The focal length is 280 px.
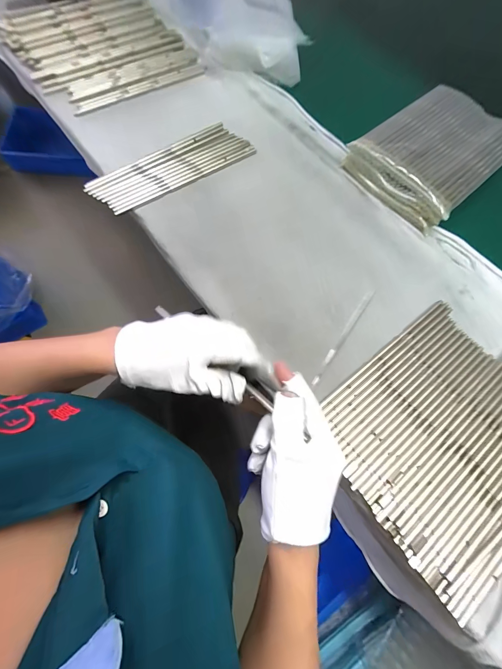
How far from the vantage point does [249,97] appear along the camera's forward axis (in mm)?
491

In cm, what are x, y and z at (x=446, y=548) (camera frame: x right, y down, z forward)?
(21.0, 22.7, 29.9)

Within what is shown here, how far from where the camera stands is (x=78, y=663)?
125 mm

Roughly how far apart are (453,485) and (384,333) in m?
0.189

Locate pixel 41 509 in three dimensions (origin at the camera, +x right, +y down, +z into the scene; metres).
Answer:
(-0.116, 0.096, 0.163)

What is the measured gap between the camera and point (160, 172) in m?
0.437

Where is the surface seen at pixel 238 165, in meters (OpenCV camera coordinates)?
(-0.022, -0.293, 0.461)

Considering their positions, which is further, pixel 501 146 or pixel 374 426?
pixel 501 146

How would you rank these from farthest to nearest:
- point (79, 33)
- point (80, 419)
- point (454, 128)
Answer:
point (79, 33) > point (454, 128) > point (80, 419)

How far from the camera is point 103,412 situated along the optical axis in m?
0.258

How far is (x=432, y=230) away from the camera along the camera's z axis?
417 millimetres

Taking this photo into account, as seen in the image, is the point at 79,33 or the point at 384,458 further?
the point at 79,33

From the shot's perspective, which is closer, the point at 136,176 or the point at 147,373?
the point at 147,373

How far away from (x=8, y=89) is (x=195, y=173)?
1.536m

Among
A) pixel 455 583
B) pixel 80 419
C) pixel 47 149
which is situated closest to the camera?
pixel 80 419

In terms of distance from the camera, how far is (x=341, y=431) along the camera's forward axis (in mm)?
335

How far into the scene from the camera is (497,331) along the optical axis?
38.2cm

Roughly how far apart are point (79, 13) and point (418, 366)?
81.4 centimetres

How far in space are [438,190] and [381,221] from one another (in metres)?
0.083

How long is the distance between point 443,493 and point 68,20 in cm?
92.4

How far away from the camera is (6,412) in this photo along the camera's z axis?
0.725 ft

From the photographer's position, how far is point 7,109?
1.178 meters

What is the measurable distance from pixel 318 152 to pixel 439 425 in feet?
1.514
